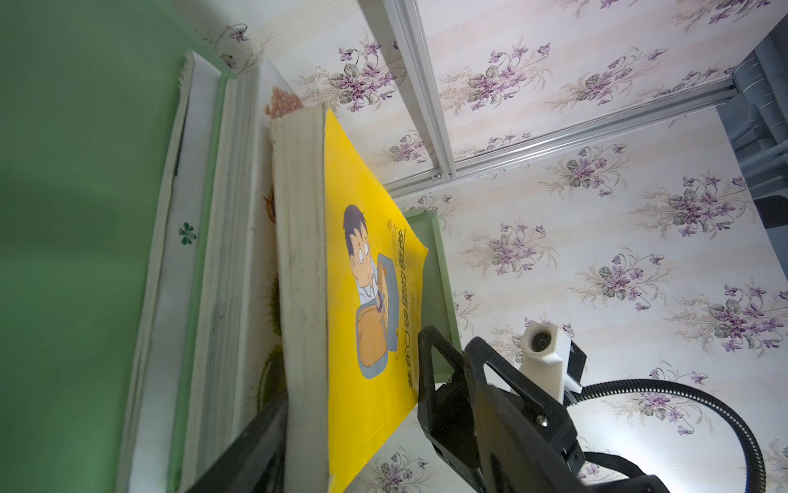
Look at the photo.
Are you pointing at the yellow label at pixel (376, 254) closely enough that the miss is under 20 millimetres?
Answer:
yes
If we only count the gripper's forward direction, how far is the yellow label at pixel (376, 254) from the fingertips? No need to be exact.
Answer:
About 0.09 metres.
